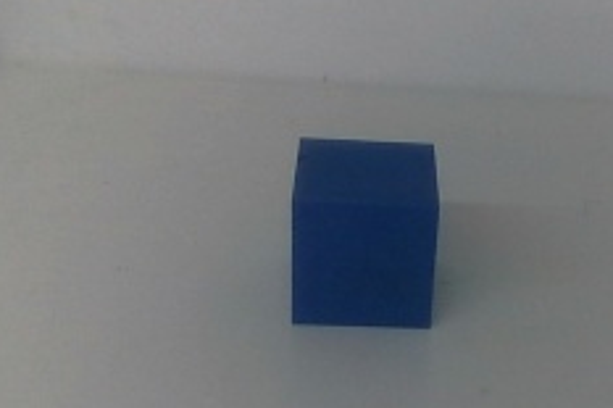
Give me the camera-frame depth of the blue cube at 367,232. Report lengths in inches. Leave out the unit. 16.3
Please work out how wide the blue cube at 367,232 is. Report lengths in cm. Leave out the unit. 5.1
